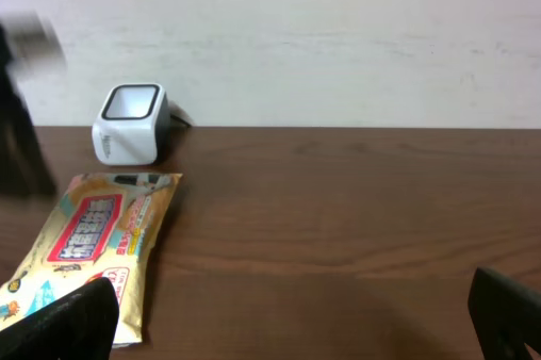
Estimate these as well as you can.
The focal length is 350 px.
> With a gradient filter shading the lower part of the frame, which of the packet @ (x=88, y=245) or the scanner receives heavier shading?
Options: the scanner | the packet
the packet
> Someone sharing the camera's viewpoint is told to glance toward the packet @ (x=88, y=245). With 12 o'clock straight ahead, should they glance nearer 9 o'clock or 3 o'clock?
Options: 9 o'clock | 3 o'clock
9 o'clock
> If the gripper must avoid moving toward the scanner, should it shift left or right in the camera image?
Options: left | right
right
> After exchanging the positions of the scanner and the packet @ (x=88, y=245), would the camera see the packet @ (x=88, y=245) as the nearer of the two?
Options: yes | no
no
